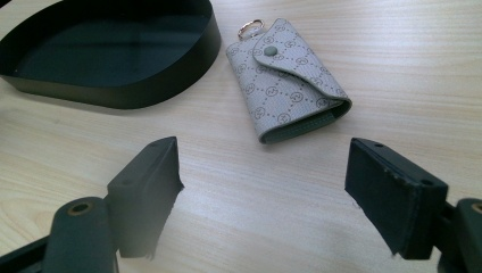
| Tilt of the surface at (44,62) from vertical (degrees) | 89 |
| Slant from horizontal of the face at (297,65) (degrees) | 10 |
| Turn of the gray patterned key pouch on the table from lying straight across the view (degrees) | 74 |
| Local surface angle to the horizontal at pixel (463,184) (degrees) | 0 |
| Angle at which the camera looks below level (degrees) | 54 |
